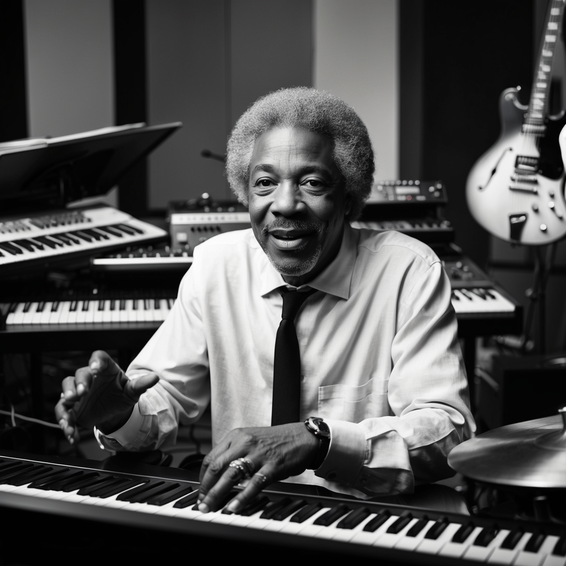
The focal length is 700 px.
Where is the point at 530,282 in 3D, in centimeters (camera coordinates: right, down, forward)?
(169, 0, 482)

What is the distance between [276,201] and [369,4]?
431 centimetres

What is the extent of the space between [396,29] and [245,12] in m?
1.31

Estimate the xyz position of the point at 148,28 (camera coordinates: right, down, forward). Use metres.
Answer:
(-1.10, -2.08, 5.75)

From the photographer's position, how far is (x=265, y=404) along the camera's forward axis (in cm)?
163

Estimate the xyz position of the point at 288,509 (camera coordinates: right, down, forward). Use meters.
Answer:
(0.01, 0.34, 1.04)

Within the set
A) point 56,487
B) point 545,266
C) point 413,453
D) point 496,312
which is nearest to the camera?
point 56,487

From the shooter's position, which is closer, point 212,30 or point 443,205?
point 443,205

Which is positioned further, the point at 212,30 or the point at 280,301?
the point at 212,30

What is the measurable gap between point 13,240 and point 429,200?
62.3 inches

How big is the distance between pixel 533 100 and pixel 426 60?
1.74 meters

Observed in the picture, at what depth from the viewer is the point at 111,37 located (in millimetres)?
5020

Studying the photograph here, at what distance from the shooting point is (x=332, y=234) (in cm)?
157

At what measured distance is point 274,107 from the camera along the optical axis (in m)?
1.54

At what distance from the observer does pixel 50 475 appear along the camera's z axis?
118 cm

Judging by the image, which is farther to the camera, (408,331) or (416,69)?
(416,69)

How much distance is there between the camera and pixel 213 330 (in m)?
1.65

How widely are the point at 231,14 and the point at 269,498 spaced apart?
536 cm

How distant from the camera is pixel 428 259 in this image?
1.59 m

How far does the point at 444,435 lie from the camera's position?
4.48ft

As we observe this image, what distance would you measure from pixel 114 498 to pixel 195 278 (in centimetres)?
68

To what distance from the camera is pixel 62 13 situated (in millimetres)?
4730

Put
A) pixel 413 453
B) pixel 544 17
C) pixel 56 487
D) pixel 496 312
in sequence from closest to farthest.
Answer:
pixel 56 487 → pixel 413 453 → pixel 496 312 → pixel 544 17
